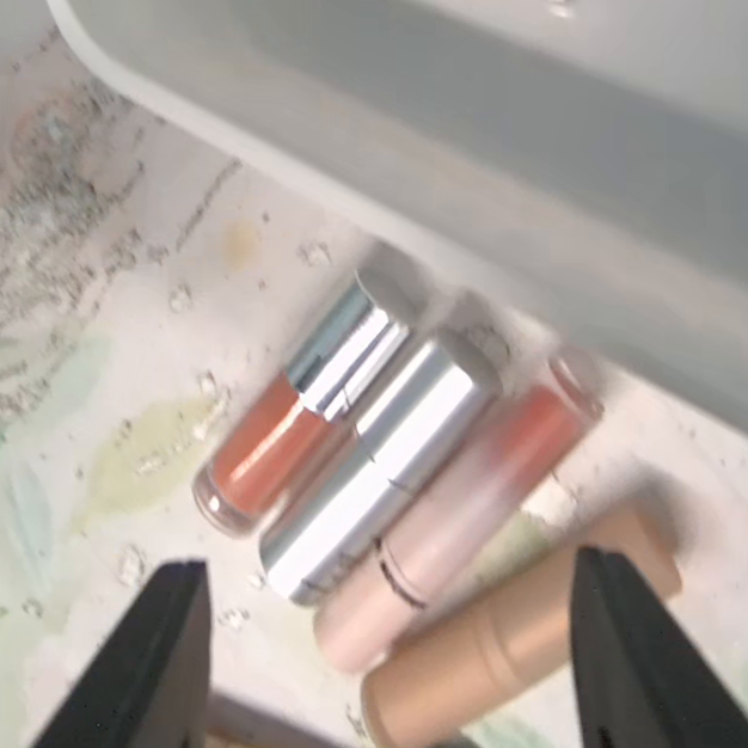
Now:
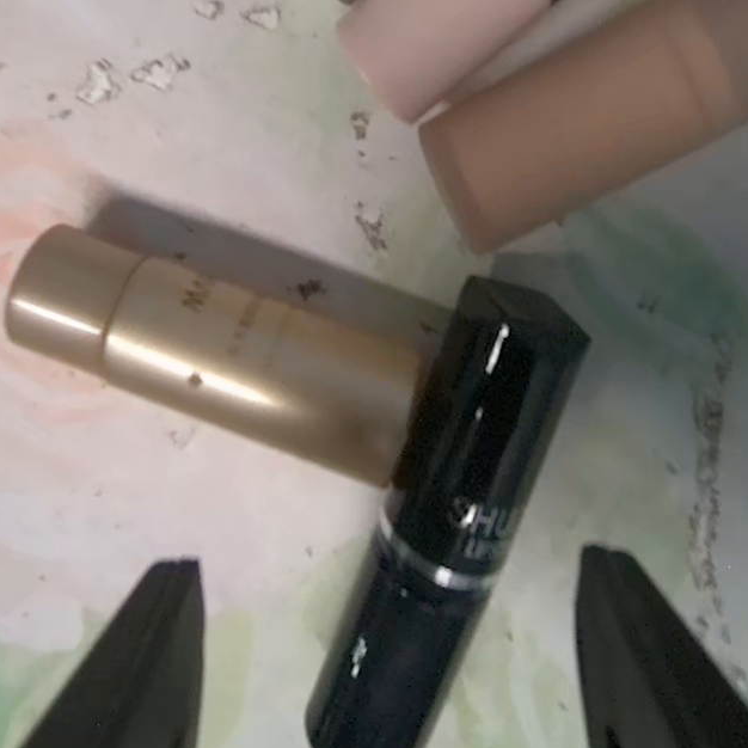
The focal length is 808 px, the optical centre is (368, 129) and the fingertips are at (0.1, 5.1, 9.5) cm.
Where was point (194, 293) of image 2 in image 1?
out of view
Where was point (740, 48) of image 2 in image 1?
[513, 649]
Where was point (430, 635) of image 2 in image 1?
out of view
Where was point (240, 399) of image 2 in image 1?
out of view
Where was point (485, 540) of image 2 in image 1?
out of view
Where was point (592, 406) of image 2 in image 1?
out of view
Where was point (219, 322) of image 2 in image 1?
out of view
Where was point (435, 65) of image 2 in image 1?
[360, 647]
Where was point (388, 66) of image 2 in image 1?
[335, 648]
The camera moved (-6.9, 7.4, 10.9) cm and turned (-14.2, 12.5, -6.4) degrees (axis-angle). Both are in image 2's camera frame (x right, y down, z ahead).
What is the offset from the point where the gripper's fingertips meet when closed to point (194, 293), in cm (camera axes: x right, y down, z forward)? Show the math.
Same point in image 1: out of view, so can't triangulate
Estimated depth ≈ 12.3 cm
Right of the camera ≈ -2.7 cm
Down from the camera ≈ 2.3 cm
From the fingertips = (right, down, depth) − fingertips = (-2.7, 2.3, 12.3) − (0.1, 5.1, 9.5) = (-2.8, -2.8, 2.8) cm
Between the fingers? no
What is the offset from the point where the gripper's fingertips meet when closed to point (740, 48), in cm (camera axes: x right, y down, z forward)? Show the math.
Same point in image 1: (513, 649)
Lens distortion: small
With the camera's turn undone = (513, 649) rotated by (14.2, -12.5, 6.4) degrees = (287, 399)
Parallax in x = 287 − 740 = -453 px
Pixels from centre = 287 − 368 = -81 px
Depth = (focal length × move right − pixels from centre × move ahead) / parallax = (808 × (-6.9) − (-81) × 10.9) / (-453) = (-5575.2 − (-882.9)) / (-453) = -4692.3 / (-453) = 10.4 cm
Right of the camera = (x − centre x) × depth / focal length = (740 − 368) × 10.4 / 808 = 4.8 cm
Down from the camera = (y − centre y) × depth / focal length = (48 − 129) × 10.4 / 808 = -1.0 cm
From the fingertips = (right, down, depth) − fingertips = (4.8, -1.0, 10.4) − (0.1, 5.1, 9.5) = (4.7, -6.1, 0.9) cm
Between the fingers? no
